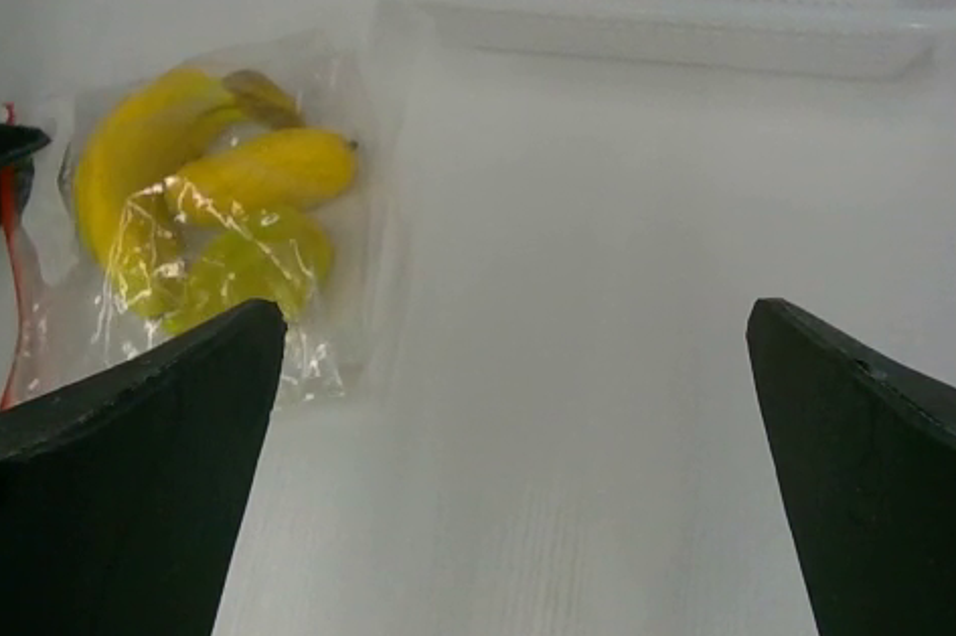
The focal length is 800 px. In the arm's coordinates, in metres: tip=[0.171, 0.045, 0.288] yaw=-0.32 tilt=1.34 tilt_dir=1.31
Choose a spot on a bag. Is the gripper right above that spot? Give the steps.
Bag: pixel (339, 242)
Spot straight below the gripper: (636, 493)
Error right in the picture ~ -0.174 m
Error up in the picture ~ 0.150 m
Picture right, in the arm's axes = (cos(yaw), sin(yaw)) = (cos(-0.32), sin(-0.32)) = (0.949, -0.315)
Picture up, in the arm's axes = (-sin(yaw), cos(yaw)) = (0.315, 0.949)
Move = error right * picture right + error up * picture up = -0.174 * (0.949, -0.315) + 0.150 * (0.315, 0.949) = (-0.118, 0.197) m
Goal = tip + move = (0.171, 0.045) + (-0.118, 0.197) = (0.053, 0.242) m
Length of the move = sqrt((-0.118)**2 + 0.197**2) = 0.230 m
Lined up (within 0.02 m)? 0.230 >= 0.02, so no
